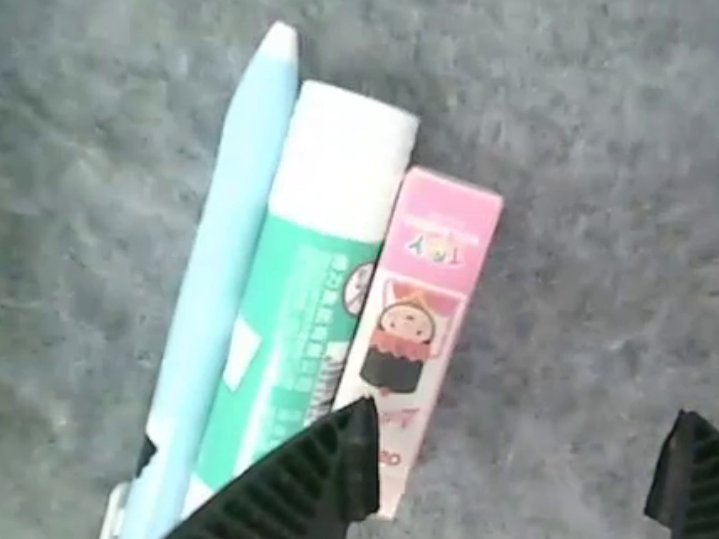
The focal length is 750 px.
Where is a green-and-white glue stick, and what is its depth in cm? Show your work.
Pixel: (306, 306)
Edge pixels: (244, 294), (354, 328)
Span in pixels = sqrt((354 - 244)^2 + (328 - 294)^2) = 115 px
Real span ≈ 2.0 cm
Distance from the camera = focal length * real span / span in pixels = 750 * 2.0 / 115 = 13.0 cm
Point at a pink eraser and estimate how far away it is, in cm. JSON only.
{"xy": [424, 316], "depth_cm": 13.2}
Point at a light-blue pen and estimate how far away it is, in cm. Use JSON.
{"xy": [214, 287], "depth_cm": 13.7}
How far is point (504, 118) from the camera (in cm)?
13.8
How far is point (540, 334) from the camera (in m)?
0.145
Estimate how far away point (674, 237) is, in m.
0.144
